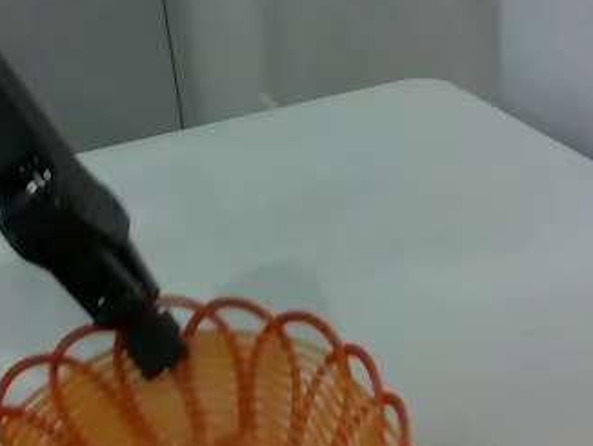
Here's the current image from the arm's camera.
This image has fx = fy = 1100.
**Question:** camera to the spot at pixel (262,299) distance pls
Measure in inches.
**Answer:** approx. 22.9in

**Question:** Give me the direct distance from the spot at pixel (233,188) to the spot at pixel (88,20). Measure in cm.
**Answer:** approx. 138.8cm

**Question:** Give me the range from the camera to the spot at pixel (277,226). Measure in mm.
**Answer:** approx. 656mm

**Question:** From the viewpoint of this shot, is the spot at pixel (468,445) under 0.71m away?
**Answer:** yes

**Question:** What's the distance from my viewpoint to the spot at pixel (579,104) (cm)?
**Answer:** approx. 76.6cm

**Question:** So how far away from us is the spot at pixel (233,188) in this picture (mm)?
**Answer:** approx. 706mm

